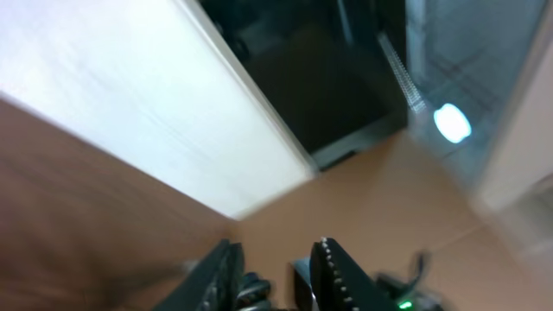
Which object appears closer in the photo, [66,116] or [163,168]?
[66,116]

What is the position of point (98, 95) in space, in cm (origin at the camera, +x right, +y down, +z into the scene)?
(-36.4, -12.2, 56.5)

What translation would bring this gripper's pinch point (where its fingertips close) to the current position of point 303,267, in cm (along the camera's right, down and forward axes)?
(1.9, 4.6, 10.6)

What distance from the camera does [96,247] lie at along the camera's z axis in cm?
50.8

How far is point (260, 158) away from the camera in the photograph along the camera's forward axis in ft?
2.967

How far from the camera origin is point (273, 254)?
100.3 centimetres

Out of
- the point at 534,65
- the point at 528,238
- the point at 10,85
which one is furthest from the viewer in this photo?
the point at 528,238

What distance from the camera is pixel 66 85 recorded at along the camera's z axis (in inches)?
20.77

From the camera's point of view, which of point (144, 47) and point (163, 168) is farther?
point (163, 168)

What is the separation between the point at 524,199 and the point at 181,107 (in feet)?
11.672

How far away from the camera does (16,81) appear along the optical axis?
0.493 m

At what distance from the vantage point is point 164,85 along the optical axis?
23.60 inches

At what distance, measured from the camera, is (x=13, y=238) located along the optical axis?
398 millimetres

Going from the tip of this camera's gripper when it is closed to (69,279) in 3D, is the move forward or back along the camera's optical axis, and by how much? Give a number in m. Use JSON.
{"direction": "forward", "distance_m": 0.340}

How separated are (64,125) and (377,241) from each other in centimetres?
88.8

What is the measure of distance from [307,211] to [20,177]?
79.9 cm

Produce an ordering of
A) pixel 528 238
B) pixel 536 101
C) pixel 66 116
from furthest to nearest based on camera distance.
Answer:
pixel 528 238
pixel 536 101
pixel 66 116

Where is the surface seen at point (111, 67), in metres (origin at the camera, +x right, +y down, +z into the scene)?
(-0.320, -0.169, 0.534)

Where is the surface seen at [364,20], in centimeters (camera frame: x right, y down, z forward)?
(24.3, -38.5, 79.2)

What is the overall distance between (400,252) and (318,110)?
0.518m

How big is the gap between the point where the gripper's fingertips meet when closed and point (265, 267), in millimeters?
966

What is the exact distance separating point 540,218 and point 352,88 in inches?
120.54

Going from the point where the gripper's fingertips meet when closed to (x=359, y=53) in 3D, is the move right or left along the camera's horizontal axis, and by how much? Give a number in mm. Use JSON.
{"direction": "right", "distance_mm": 252}

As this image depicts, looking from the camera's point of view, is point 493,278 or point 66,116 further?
point 493,278

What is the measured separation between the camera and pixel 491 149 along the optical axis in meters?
1.638

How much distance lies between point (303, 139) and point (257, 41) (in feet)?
1.377

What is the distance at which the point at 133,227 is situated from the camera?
2.017 feet
